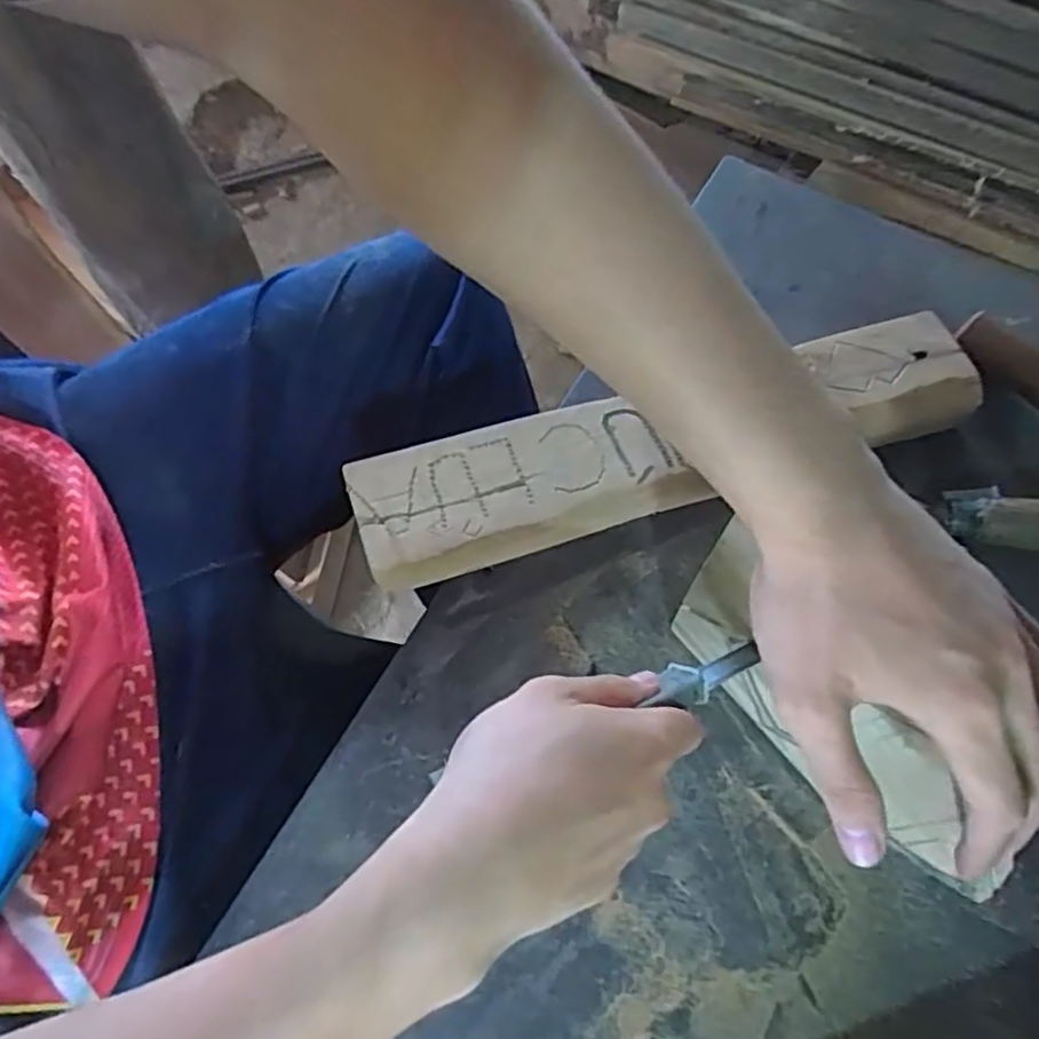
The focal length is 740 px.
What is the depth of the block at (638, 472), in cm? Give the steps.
Edge pixels: (358, 533), (974, 367)
True size ≈ 39.4 cm
Size in pixels = sqrt((974 - 358)^2 + (533 - 367)^2) = 638 px
Depth = focal length * true size / size in pixels = 740 * 39.4 / 638 = 45.7 cm
